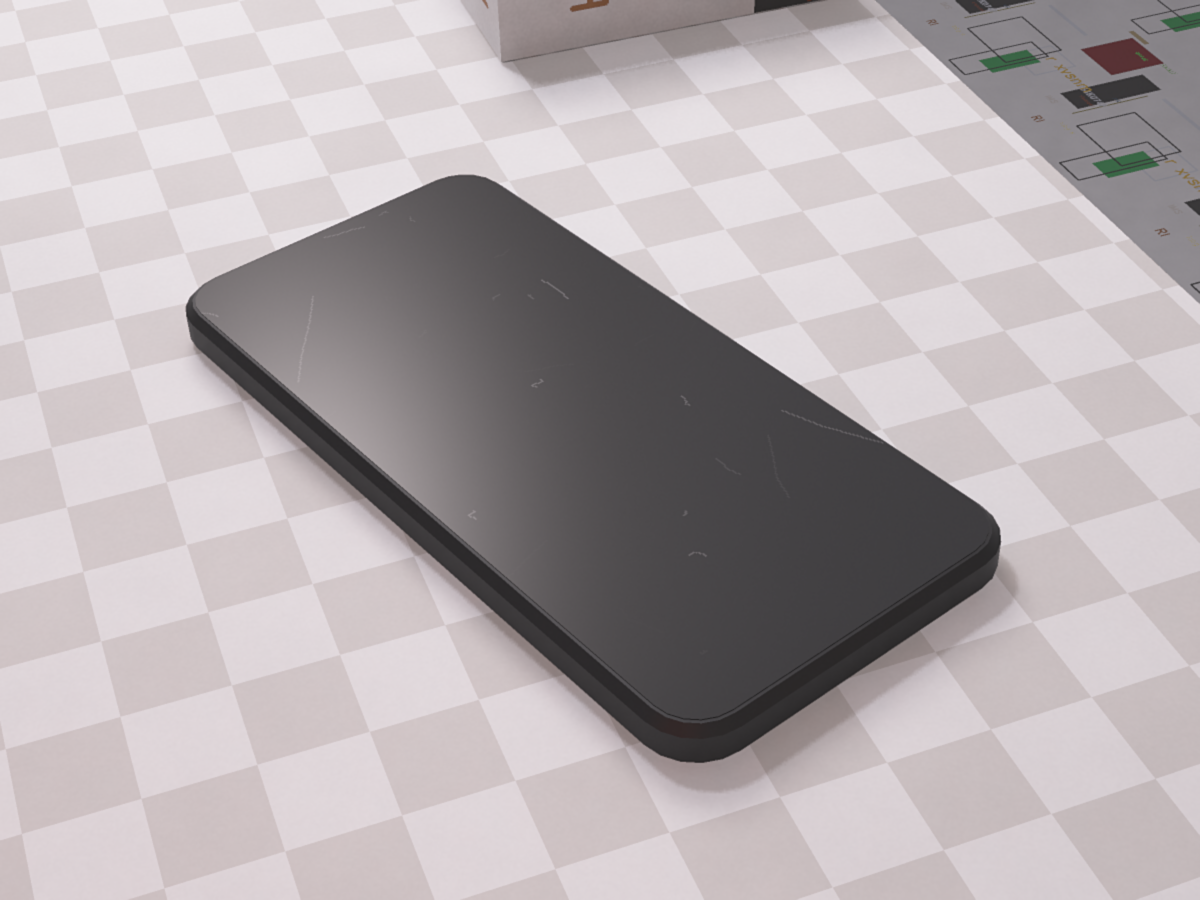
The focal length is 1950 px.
What depth would a depth sensor at the camera report for pixel (645, 371), in meters?
0.327 m

Range to the phone at (597, 461), in meters?
0.310 m

How much distance separates the camera from pixel (544, 662), in meters?
0.287 m

